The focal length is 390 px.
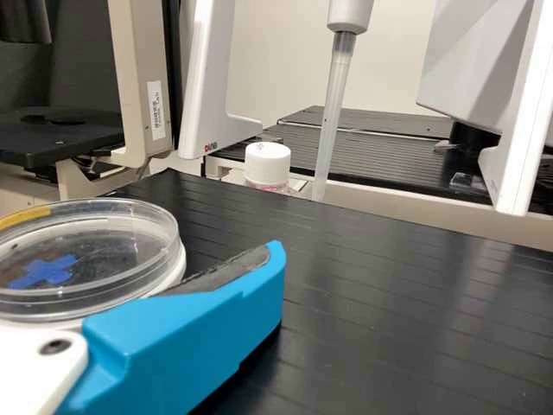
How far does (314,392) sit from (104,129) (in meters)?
0.256

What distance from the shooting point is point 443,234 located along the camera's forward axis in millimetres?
206

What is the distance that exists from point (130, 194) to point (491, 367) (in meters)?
0.201

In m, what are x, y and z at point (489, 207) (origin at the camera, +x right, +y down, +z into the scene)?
(0.145, 0.000, 0.266)

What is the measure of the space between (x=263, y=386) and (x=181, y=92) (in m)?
0.236

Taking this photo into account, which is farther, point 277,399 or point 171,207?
point 171,207

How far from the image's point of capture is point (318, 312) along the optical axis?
0.141m

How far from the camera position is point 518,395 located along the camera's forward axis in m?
0.111

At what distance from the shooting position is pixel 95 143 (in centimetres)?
27.4

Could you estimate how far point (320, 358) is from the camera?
120mm

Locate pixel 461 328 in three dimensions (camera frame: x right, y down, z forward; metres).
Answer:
(0.064, 0.042, 0.136)

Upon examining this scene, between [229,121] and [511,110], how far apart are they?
198mm

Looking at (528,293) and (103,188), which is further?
(103,188)

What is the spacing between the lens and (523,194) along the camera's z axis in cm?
21.9

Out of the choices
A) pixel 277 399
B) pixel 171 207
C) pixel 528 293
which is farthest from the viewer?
pixel 171 207

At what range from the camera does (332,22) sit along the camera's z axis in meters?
0.242

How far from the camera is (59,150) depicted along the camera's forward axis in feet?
0.829
